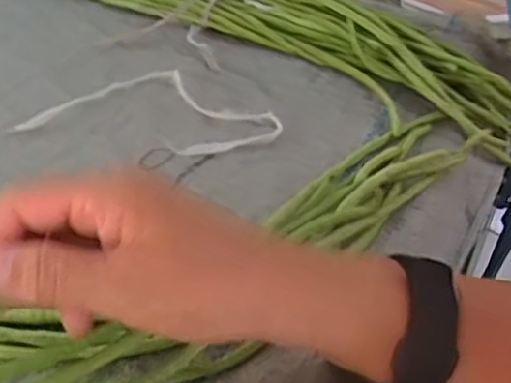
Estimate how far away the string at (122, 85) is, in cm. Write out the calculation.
Endpoints: (9, 132), (282, 125)
Real size ≈ 19.9 cm
Size in pixels = √((282 − 9)² + (132 − 125)²) = 273 px
Focal length ≈ 690 px
Distance = focal length × real size ÷ size in pixels = 690 × 19.9 ÷ 273 = 50.3 cm
